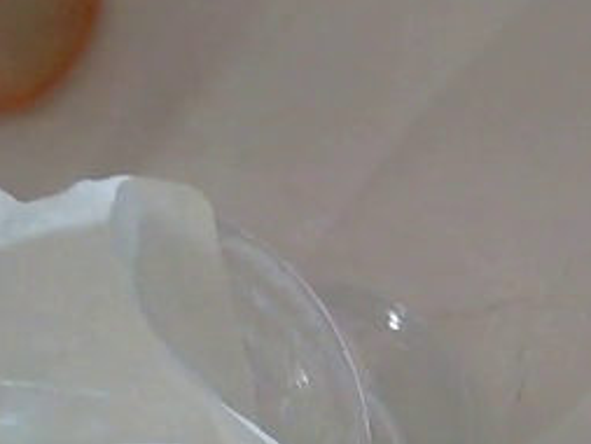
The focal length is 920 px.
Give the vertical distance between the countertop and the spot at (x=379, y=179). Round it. approximately 0 cm
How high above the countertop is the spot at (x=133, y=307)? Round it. approximately 19 cm
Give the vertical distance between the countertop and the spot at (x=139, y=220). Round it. approximately 20 cm
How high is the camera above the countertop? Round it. approximately 36 cm
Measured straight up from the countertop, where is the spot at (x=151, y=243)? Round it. approximately 19 cm
